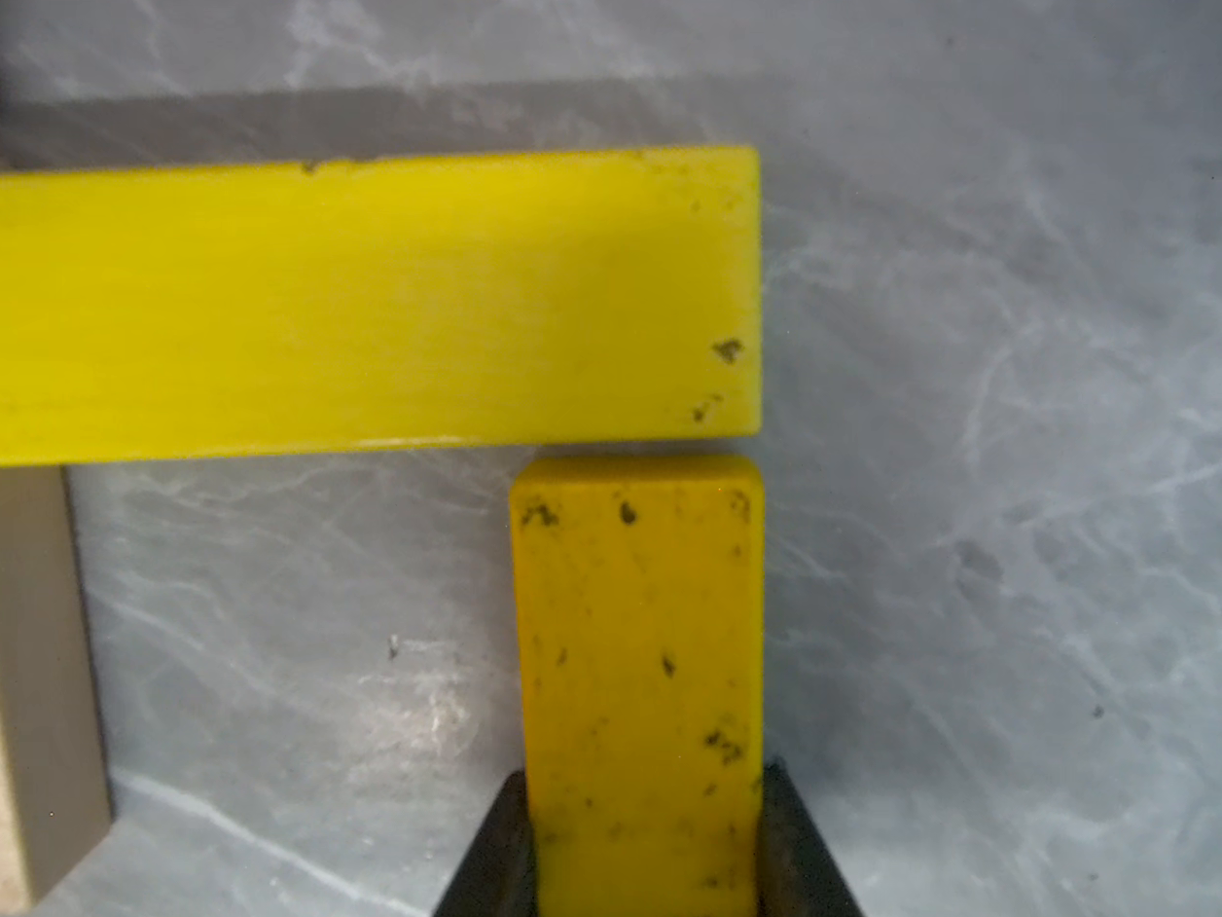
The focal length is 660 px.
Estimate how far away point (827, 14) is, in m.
0.08
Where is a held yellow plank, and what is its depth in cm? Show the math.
Position in the image: (635, 632)
Edge pixels: (524, 742), (762, 742)
Size in pixels = 762 − 524 = 238 px
Actual size ≈ 2.9 cm
Distance from the camera = focal length × actual size / size in pixels = 660 × 2.9 / 238 = 8.0 cm
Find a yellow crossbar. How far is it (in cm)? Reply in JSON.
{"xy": [344, 308], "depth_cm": 7.4}
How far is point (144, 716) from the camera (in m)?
0.10
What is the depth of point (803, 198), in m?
0.09
